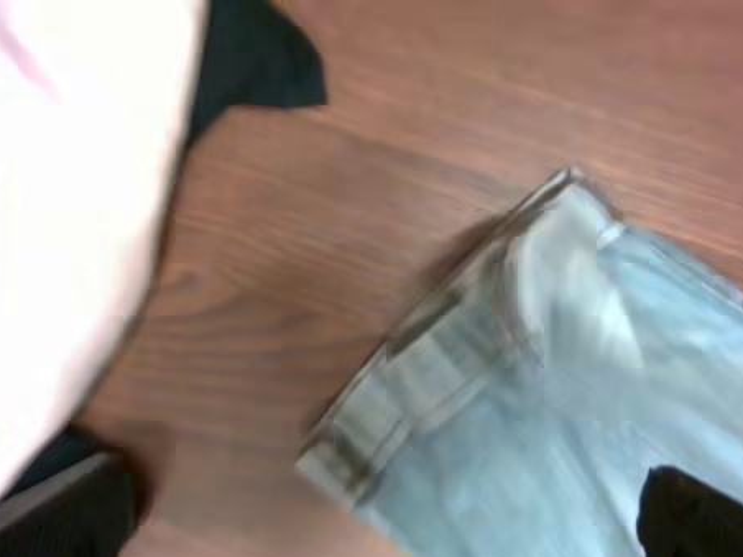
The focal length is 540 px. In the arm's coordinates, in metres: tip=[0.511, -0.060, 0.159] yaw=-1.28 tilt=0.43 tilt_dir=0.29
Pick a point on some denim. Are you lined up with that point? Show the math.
Denim: at (589, 367)
Going straight down, the gripper lands at: (385, 358)
Gap right in the image: about 0.100 m
Gap up in the image: about -0.003 m
Image right, in the arm's axes = (cos(yaw), sin(yaw)) = (cos(-1.28), sin(-1.28)) = (0.287, -0.958)
Image up, in the arm's axes = (-sin(yaw), cos(yaw)) = (0.958, 0.287)
Move = gap right * image right + gap up * image up = 0.100 * (0.287, -0.958) + (-0.003) * (0.958, 0.287) = (0.026, -0.097) m
Target = tip + move = (0.511, -0.060) + (0.026, -0.097) = (0.537, -0.157) m
Distance to move = sqrt(0.026^2 + (-0.097)^2) = 0.100 m
Lined up (within 0.02 m)? 0.100 >= 0.02, so no
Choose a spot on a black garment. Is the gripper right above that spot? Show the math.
Black garment: at (260, 64)
Going straight down, the gripper lands at: (385, 358)
Gap right in the image: about -0.062 m
Gap up in the image: about 0.140 m
Image right, in the arm's axes = (cos(yaw), sin(yaw)) = (cos(-1.28), sin(-1.28)) = (0.287, -0.958)
Image up, in the arm's axes = (-sin(yaw), cos(yaw)) = (0.958, 0.287)
Move = gap right * image right + gap up * image up = -0.062 * (0.287, -0.958) + 0.140 * (0.958, 0.287) = (0.116, 0.100) m
Target = tip + move = (0.511, -0.060) + (0.116, 0.100) = (0.627, 0.040) m
Distance to move = sqrt(0.116^2 + 0.100^2) = 0.153 m
Lined up (within 0.02 m)? 0.153 >= 0.02, so no
